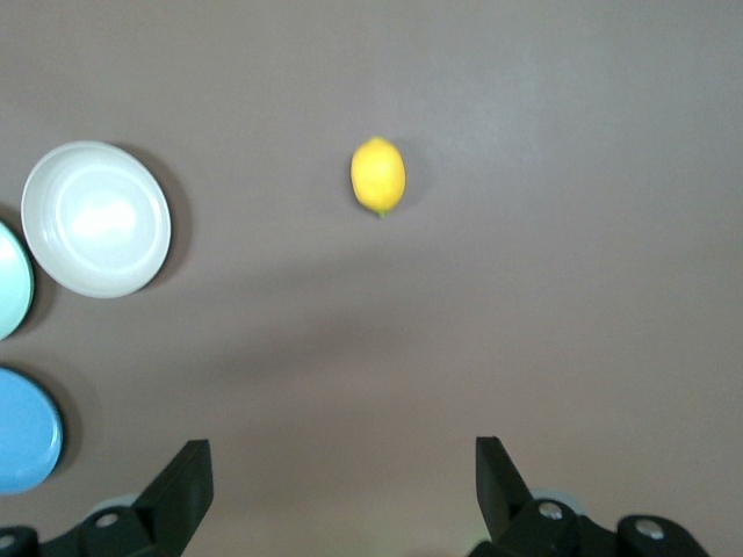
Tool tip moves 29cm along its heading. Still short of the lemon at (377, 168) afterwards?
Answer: yes
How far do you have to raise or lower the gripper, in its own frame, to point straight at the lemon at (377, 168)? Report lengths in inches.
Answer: You'd move 5.7in up.
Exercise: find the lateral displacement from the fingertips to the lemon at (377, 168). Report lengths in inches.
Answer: It comes to 0.7in right.
